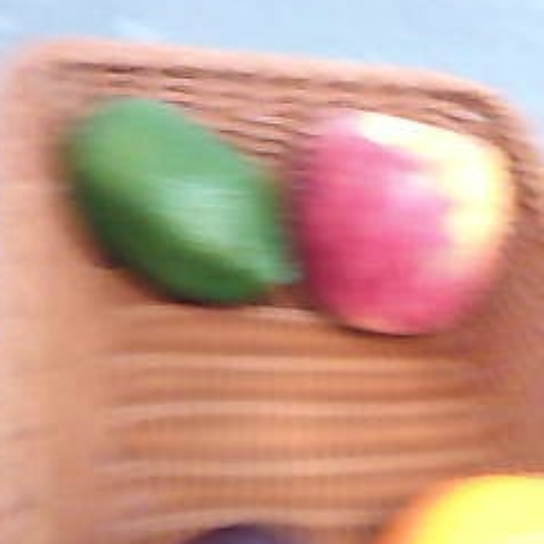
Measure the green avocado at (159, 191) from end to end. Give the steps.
Actual span ≈ 9.1 cm
Edge pixels: (73, 128), (281, 281)
Span in pixels = √((281 - 73)² + (281 - 128)²) = 258 px
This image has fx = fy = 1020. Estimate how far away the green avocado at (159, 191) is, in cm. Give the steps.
Distance from the camera = focal length · actual span / span in pixels = 1020 · 9.1 / 258 = 36.0 cm
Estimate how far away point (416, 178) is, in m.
0.33
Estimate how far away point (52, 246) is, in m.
0.31
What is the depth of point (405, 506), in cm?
32.6
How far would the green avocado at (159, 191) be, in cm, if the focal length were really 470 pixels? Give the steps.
Distance from the camera = focal length · actual span / span in pixels = 470 · 9.1 / 258 = 16.6 cm
